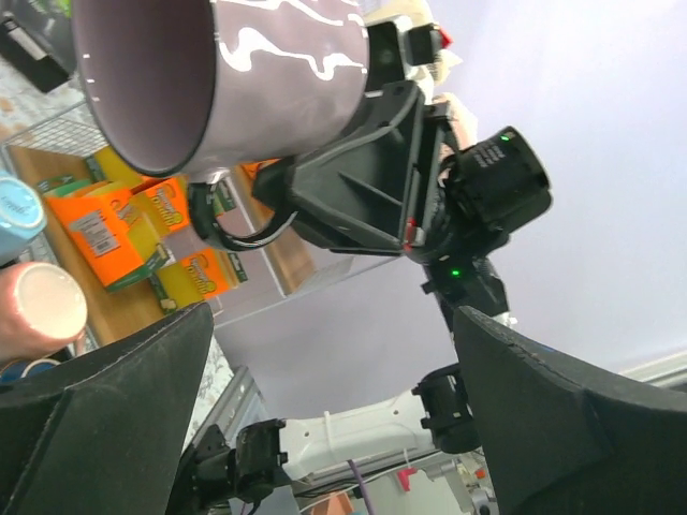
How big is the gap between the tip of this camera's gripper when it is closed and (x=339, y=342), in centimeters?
71.7

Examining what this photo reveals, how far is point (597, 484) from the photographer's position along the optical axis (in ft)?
0.223

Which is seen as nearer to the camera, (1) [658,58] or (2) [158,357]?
(2) [158,357]

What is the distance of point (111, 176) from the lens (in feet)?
1.990

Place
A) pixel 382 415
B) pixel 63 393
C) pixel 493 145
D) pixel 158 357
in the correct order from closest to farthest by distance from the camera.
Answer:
pixel 63 393, pixel 158 357, pixel 493 145, pixel 382 415

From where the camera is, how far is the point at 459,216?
327 mm

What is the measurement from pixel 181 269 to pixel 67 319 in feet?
0.897

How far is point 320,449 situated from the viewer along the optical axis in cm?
53.2

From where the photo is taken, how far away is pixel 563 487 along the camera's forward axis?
77 mm

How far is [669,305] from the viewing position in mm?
773

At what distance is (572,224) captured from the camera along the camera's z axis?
75.2 cm

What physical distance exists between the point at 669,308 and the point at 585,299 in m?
0.155

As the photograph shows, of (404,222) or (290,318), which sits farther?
(290,318)

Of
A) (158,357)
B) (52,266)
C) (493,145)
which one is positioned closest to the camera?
(158,357)

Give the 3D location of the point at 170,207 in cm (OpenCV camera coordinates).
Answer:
(-24.1, -7.8, 61.2)

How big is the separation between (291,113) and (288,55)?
0.80 inches

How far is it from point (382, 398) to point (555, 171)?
548 millimetres

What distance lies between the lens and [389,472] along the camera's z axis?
0.832 meters

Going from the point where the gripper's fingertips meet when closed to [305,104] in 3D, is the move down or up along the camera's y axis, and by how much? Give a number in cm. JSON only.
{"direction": "up", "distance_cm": 7.7}

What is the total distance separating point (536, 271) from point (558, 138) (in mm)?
238

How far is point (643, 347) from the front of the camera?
795mm

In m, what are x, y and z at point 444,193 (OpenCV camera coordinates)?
(0.081, -0.050, 0.309)

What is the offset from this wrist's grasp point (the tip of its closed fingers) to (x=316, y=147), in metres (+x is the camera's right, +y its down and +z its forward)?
(-0.007, -0.070, 0.044)

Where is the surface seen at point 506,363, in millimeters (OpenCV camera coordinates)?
(42, 25, 102)

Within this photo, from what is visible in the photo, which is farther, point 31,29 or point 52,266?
point 31,29

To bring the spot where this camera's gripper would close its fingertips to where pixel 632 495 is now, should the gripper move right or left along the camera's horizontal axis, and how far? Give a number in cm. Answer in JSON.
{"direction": "right", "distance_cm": 4.6}

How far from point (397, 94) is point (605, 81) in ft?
2.120
